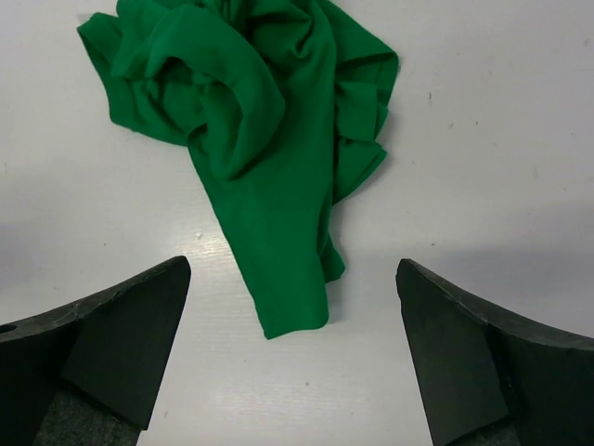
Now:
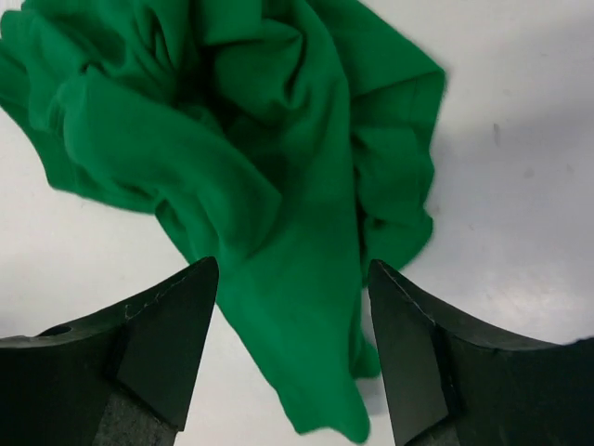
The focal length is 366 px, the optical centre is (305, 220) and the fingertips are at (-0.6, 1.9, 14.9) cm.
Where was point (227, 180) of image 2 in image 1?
[255, 79]
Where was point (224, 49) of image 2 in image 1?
[262, 24]
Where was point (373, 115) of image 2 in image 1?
[351, 76]
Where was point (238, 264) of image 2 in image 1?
[242, 175]
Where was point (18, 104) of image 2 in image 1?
[107, 59]
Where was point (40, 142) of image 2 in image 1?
[112, 89]
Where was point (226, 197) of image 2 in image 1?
[252, 90]
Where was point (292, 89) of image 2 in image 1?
[302, 47]
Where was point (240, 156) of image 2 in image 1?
[265, 68]
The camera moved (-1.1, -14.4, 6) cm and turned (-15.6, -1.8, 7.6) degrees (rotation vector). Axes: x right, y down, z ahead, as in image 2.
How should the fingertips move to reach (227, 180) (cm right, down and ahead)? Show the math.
Same point in image 1: (255, 79)
Lens distortion: small
Without the rotation = (255, 79) rotated by (15.6, 1.8, -7.6) degrees = (231, -42)
Disparity in y = -42 − 180 = -222 px
Pixels from centre = -42 − 220 = -262 px
Depth = (focal length × move down − pixels from centre × move ahead) / disparity = (366 × (-14.4) − (-262) × 6) / (-222) = (-5270.4 − (-1572)) / (-222) = -3698.4 / (-222) = 16.7 cm
Right of the camera = (x − centre x) × depth / focal length = (227 − 305) × 16.7 / 366 = -3.6 cm
Down from the camera = (y − centre y) × depth / focal length = (180 − 220) × 16.7 / 366 = -1.8 cm
From the fingertips = (right, down, depth) − fingertips = (-3.6, -1.8, 16.7) − (-0.6, 1.9, 14.9) = (-3.0, -3.7, 1.8) cm
Would the fingertips close on that exact spot? no
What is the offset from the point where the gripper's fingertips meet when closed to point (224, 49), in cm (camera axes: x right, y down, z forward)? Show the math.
Same point in image 1: (262, 24)
Lens distortion: small
Without the rotation = (262, 24) rotated by (15.6, 1.8, -7.6) degrees = (227, -120)
Disparity in y = -120 − 49 = -169 px
Pixels from centre = -120 − 220 = -340 px
Depth = (focal length × move down − pixels from centre × move ahead) / disparity = (366 × (-14.4) − (-340) × 6) / (-169) = (-5270.4 − (-2040)) / (-169) = -3230.4 / (-169) = 19.1 cm
Right of the camera = (x − centre x) × depth / focal length = (224 − 305) × 19.1 / 366 = -4.2 cm
Down from the camera = (y − centre y) × depth / focal length = (49 − 220) × 19.1 / 366 = -8.9 cm
From the fingertips = (right, down, depth) − fingertips = (-4.2, -8.9, 19.1) − (-0.6, 1.9, 14.9) = (-3.6, -10.8, 4.2) cm
Would the fingertips close on that exact spot? no
